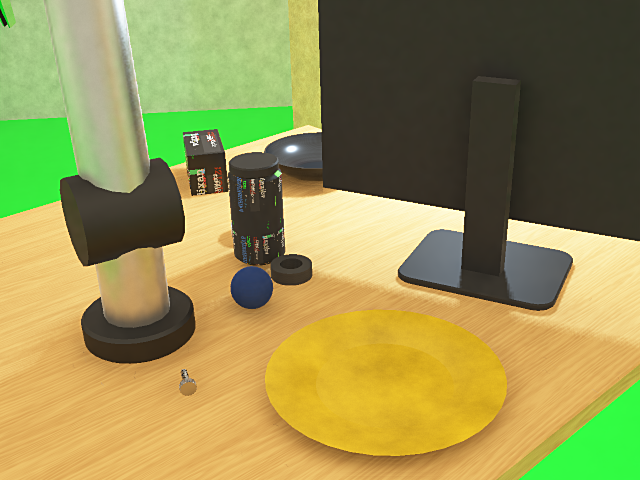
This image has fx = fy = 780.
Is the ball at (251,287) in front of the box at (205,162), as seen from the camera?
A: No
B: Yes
B

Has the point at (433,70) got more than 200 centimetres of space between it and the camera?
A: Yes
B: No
B

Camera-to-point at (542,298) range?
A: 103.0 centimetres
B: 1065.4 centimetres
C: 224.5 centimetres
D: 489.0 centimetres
A

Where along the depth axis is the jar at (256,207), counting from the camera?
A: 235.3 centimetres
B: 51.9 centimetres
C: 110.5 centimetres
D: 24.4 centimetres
C

